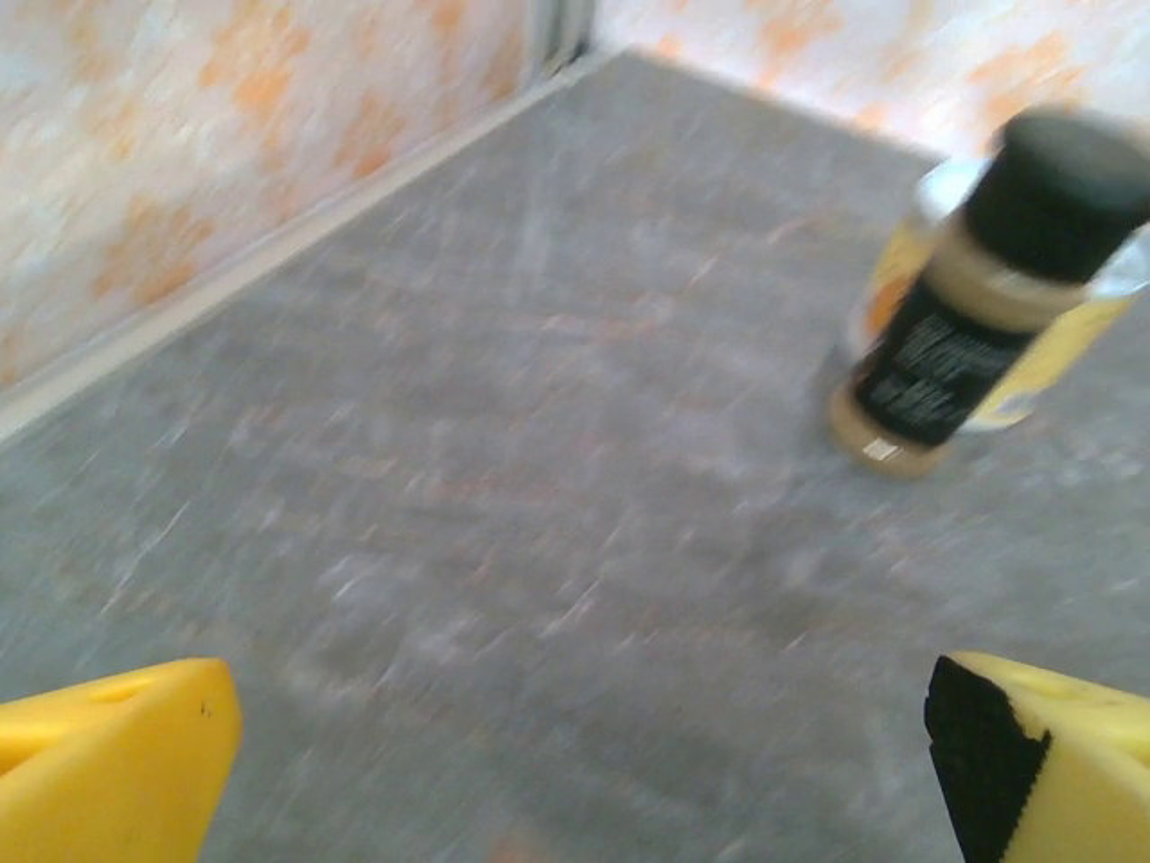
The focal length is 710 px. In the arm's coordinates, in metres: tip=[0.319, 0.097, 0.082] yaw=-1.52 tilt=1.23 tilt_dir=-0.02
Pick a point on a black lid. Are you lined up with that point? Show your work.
Black lid: at (1061, 198)
Spot straight below the gripper: (515, 839)
Offset right in the picture ≈ 0.105 m
Offset up in the picture ≈ 0.108 m
Picture right, in the arm's axes = (cos(yaw), sin(yaw)) = (cos(-1.52), sin(-1.52)) = (0.051, -0.999)
Picture up, in the arm's axes = (-sin(yaw), cos(yaw)) = (0.999, 0.051)
Move = offset right * picture right + offset up * picture up = 0.105 * (0.051, -0.999) + 0.108 * (0.999, 0.051) = (0.113, -0.099) m
Target = tip + move = (0.319, 0.097) + (0.113, -0.099) = (0.432, -0.002) m
Length of the move = sqrt(0.113^2 + (-0.099)^2) = 0.150 m
Lined up (within 0.02 m)? 0.150 >= 0.02, so no
